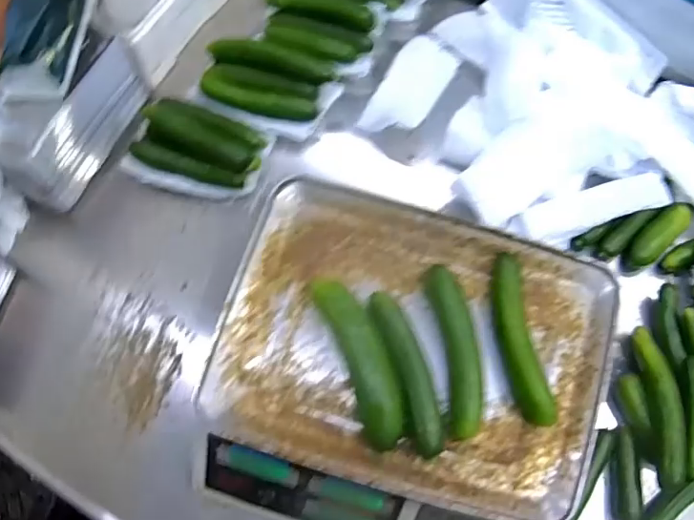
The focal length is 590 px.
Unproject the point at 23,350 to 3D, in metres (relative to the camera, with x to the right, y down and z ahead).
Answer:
(-0.372, 0.096, 0.592)

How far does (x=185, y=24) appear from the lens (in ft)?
2.31

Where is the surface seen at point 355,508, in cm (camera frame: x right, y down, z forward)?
(0.7, 22.0, 48.6)

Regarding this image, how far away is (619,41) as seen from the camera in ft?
2.19

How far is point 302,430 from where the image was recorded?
46.0 centimetres

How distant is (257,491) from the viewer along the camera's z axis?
506 mm

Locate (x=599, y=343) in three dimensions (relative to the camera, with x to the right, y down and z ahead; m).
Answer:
(0.221, 0.070, 0.476)

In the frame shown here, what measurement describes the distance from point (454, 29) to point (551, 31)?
0.13 meters

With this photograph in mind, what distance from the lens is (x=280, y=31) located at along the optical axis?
71.1 cm

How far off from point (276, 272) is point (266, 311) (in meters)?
0.04

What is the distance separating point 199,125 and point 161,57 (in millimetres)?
150

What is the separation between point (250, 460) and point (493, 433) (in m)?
0.21

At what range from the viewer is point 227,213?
2.179 feet

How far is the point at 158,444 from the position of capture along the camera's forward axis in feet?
1.84

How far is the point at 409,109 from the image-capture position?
0.66 metres

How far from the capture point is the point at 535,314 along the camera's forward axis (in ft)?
1.65
